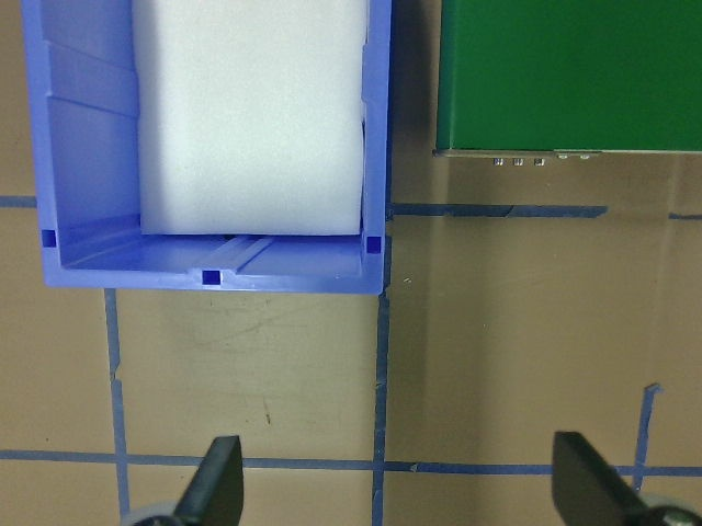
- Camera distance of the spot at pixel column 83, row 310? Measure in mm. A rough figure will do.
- 453mm
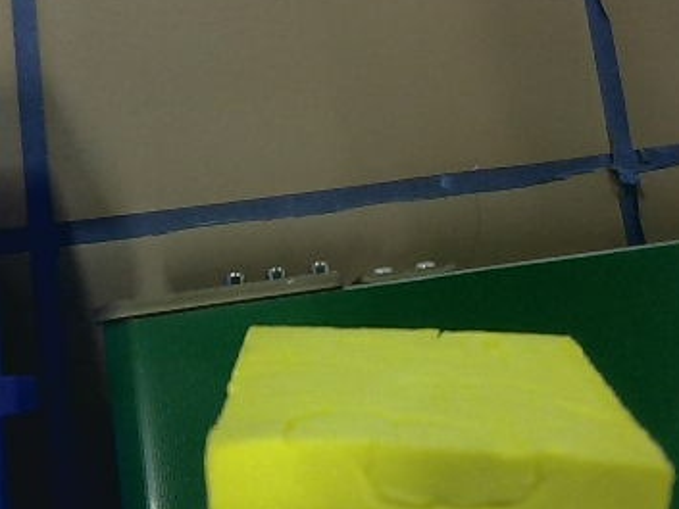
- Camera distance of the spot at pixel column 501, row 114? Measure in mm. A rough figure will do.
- 375mm
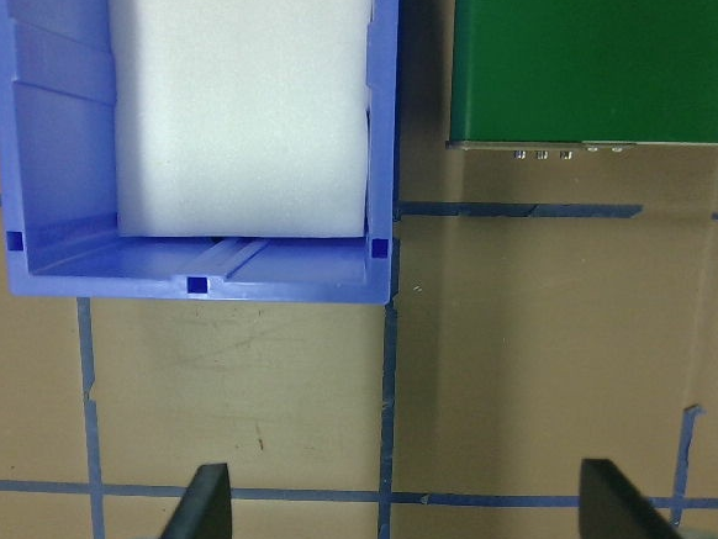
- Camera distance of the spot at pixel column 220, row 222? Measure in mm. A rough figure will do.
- 396mm
